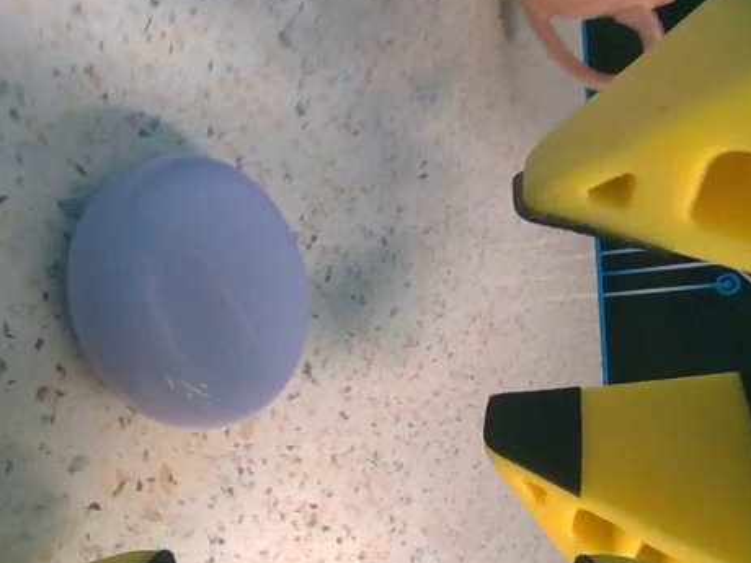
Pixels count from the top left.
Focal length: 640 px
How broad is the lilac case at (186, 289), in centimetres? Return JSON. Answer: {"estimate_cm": 4.6}
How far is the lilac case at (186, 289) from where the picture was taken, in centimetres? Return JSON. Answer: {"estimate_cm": 10.3}
